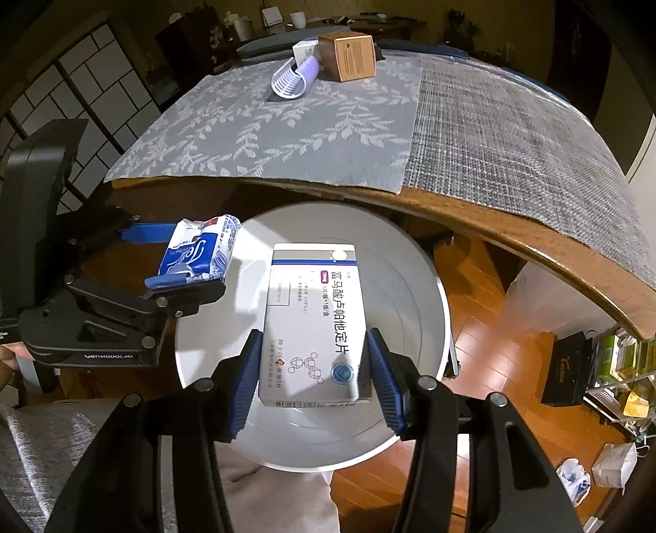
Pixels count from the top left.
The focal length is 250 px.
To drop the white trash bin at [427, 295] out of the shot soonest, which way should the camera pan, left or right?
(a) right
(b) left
(b) left

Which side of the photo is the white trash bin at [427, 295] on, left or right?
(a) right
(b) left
(a) right

